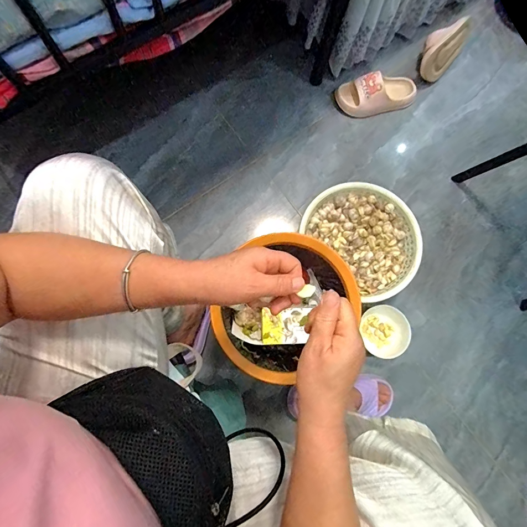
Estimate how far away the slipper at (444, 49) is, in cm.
96.1
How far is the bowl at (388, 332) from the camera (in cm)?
79.7
